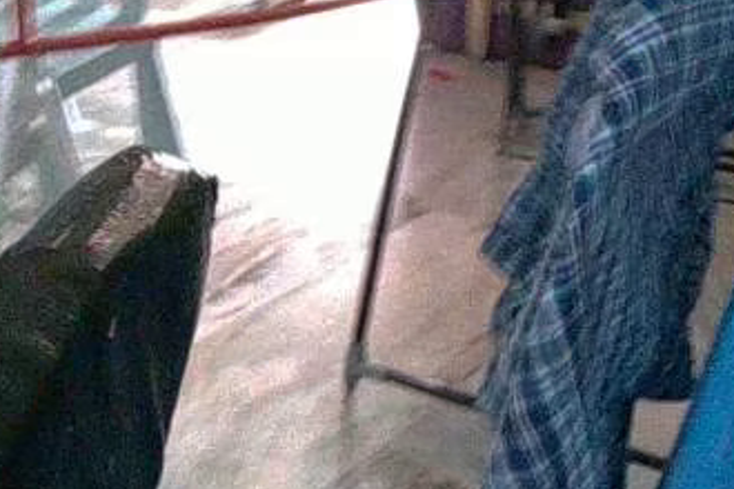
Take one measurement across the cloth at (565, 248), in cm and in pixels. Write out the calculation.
Physical size ≈ 13.8 cm
Endpoints: (492, 231), (700, 280)
Size in pixels = √((700 − 492)² + (280 − 231)²) = 214 px
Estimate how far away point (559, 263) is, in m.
0.422
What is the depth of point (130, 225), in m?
0.079
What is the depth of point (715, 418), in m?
0.367
